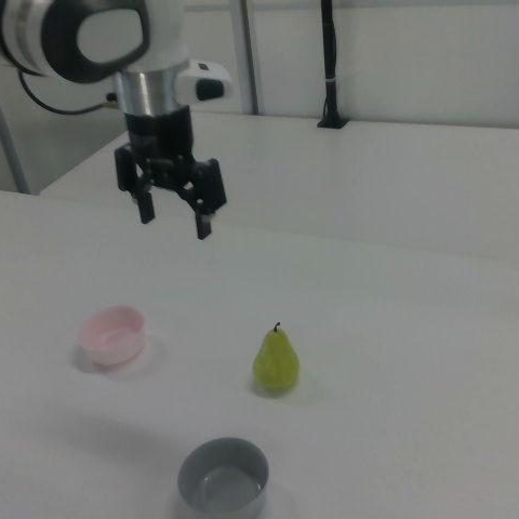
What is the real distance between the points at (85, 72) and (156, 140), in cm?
13.0
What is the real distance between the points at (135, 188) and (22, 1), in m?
0.272
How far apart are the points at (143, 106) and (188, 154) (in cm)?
8.3
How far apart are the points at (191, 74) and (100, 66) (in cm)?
11.8
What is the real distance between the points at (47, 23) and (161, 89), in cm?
14.4
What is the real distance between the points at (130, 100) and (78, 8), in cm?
13.1
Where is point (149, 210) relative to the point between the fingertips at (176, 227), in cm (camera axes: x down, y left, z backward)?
-2.3, 3.7, -1.4
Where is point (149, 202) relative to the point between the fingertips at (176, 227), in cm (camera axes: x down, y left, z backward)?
-3.3, 3.6, -1.1
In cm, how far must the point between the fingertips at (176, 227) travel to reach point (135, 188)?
7.1
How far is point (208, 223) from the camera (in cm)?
79.8
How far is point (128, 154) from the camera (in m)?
0.811
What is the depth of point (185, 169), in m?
0.762
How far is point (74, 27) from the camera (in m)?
0.590
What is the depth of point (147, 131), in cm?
72.7
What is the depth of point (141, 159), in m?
0.793
